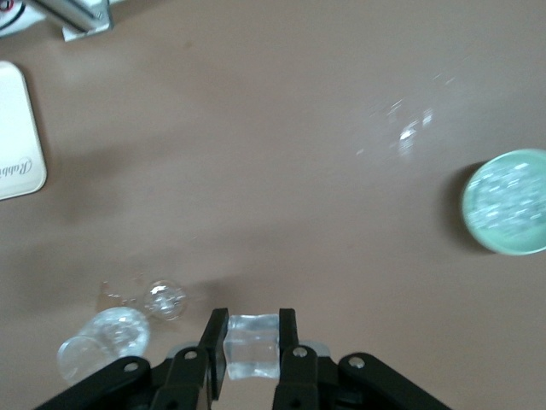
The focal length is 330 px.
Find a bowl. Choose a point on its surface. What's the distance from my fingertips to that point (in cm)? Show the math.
Where the fingertips would meet: pixel (253, 326), depth ≈ 16.4 cm
Bowl: pixel (503, 205), depth ≈ 45.4 cm
Ahead = object depth - fingertip depth = 45.4 - 16.4 = 29.0 cm
Right of the fingertips ≈ 32.8 cm
Down from the fingertips ≈ -6.1 cm
Total distance = √(ahead² + right² + down²) = √(29.0² + 32.8² + (-6.1)²) = 44.2 cm
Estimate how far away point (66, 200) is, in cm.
56.3
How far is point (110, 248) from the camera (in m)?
0.56
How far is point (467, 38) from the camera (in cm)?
46.4
